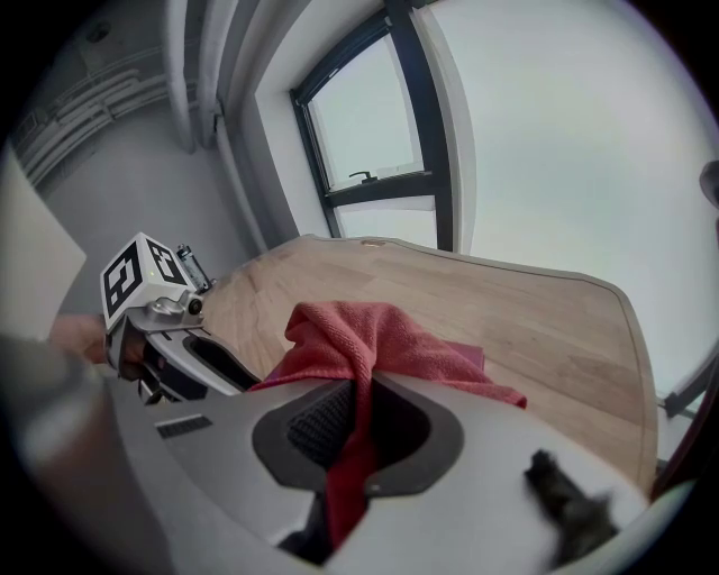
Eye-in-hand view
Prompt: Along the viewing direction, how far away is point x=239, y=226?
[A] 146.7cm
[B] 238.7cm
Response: A

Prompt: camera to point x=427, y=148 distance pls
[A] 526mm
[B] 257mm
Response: A

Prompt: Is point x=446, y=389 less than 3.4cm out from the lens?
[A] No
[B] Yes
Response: A

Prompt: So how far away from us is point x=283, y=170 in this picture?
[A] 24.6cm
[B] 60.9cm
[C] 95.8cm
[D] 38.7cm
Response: C

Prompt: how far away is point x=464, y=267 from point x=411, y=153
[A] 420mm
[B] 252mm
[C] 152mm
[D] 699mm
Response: D

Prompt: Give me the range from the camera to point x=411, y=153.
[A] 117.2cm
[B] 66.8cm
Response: B

